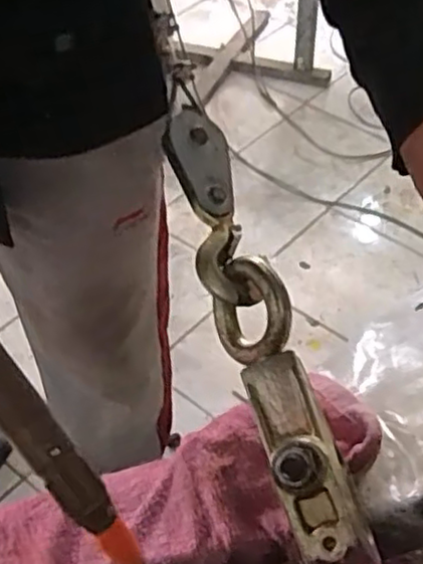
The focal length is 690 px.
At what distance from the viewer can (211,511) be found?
44.7 centimetres

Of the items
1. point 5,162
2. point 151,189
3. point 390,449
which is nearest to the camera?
point 390,449

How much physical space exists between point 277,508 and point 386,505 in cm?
7.2

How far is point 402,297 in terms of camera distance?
150.6 cm

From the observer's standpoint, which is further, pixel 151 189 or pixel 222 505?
pixel 151 189

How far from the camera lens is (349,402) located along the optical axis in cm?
48.0

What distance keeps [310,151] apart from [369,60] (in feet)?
4.90

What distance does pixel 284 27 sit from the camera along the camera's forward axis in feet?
8.06

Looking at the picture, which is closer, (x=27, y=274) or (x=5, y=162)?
(x=5, y=162)

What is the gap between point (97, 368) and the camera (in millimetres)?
739

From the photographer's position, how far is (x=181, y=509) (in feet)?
1.50

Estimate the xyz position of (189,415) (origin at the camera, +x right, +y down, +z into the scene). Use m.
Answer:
(-0.042, 0.263, 1.335)

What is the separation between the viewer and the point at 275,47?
2.44m

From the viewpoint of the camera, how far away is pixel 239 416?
0.49m

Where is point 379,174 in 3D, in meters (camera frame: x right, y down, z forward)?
(0.426, -0.268, 1.743)

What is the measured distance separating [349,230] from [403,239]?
132mm

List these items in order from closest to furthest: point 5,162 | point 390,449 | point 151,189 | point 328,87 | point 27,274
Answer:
point 390,449, point 5,162, point 151,189, point 27,274, point 328,87

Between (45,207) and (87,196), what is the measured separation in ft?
0.11

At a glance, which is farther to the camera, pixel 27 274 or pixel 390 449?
pixel 27 274

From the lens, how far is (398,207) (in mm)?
1670

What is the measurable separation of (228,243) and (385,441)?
6.66 inches

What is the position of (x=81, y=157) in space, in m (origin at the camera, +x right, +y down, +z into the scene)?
(-0.096, -0.092, 0.539)

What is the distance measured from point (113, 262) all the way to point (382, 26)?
0.33m
